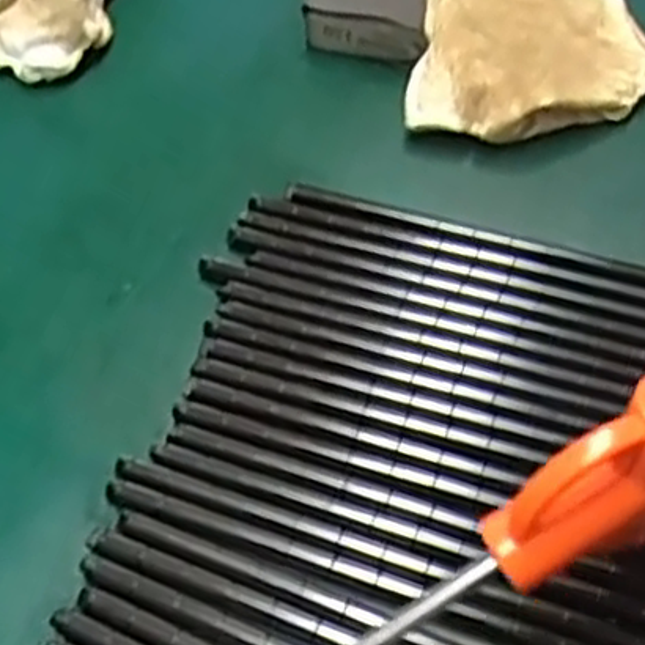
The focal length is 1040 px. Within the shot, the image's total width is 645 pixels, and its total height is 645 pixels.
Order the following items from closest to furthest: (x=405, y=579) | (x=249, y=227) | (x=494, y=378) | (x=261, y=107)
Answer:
(x=405, y=579) → (x=494, y=378) → (x=249, y=227) → (x=261, y=107)

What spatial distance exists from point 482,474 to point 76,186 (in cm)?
19.7

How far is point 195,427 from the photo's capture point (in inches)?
13.40

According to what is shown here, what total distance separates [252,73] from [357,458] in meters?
0.194

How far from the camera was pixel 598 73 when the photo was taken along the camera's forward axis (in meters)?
0.411

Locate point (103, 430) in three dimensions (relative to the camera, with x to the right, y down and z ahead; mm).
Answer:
(-69, 34, 347)

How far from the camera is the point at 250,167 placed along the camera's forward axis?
40.8cm

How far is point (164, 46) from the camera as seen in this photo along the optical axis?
1.521ft

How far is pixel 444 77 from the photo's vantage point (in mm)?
399

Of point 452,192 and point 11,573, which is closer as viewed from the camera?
point 11,573

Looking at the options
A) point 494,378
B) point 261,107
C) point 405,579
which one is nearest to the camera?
point 405,579

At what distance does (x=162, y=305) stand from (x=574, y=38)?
0.200 meters

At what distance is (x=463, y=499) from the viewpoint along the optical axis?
0.321m

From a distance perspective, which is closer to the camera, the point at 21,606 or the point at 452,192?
the point at 21,606

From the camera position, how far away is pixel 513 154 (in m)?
0.406

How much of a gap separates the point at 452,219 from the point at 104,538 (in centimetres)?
16.2

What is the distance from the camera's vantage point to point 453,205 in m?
0.389

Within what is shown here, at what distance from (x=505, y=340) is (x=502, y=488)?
0.179ft

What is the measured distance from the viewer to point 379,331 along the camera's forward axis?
0.358 metres

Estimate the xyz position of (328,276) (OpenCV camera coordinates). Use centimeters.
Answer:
(0.2, -1.7, 37.1)

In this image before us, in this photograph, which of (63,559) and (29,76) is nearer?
(63,559)

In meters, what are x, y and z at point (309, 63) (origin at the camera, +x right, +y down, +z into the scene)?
(-0.005, -0.112, 0.446)

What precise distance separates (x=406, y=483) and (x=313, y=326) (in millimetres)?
67
